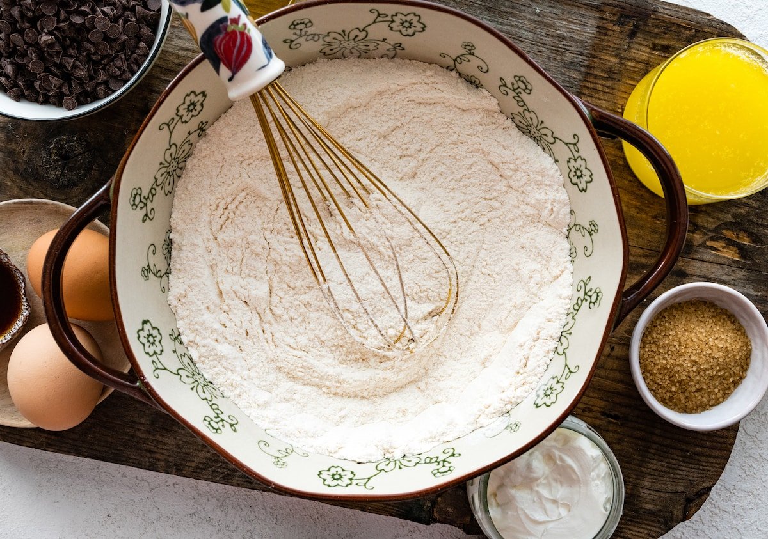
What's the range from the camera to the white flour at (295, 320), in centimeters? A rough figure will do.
The white flour at (295, 320) sits about 44 cm away.
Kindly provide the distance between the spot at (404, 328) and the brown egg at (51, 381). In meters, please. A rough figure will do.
I'd say 0.17 m.
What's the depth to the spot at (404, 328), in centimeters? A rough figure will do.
About 44 cm from the camera.
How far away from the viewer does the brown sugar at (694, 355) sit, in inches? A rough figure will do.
About 17 in.
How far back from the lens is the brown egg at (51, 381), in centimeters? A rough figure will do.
Its depth is about 41 cm.
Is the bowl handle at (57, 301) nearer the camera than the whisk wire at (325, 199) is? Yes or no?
yes
